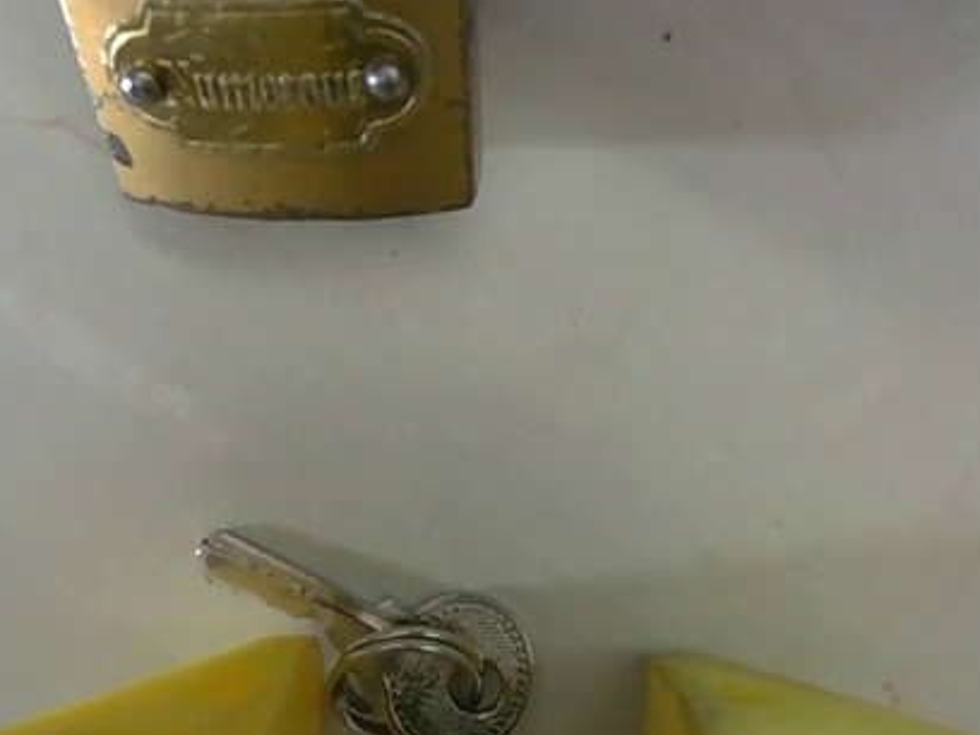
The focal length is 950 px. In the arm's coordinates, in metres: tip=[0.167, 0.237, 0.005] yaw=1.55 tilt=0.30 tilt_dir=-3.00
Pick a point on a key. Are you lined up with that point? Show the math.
Key: pixel (385, 647)
Where the gripper would land: (487, 683)
Error right in the picture ≈ -0.010 m
Error up in the picture ≈ 0.006 m
Picture right, in the arm's axes = (cos(yaw), sin(yaw)) = (cos(1.55), sin(1.55)) = (0.021, 1.000)
Picture up, in the arm's axes = (-sin(yaw), cos(yaw)) = (-1.000, 0.021)
Move = error right × picture right + error up × picture up = -0.010 × (0.021, 1.000) + 0.006 × (-1.000, 0.021) = (-0.006, -0.010) m
New position = tip + move = (0.167, 0.237) + (-0.006, -0.010) = (0.161, 0.227) m
Length of the move = √((-0.006)² + (-0.010)²) = 0.012 m
Lined up (within 0.02 m)? 0.012 < 0.02, so yes
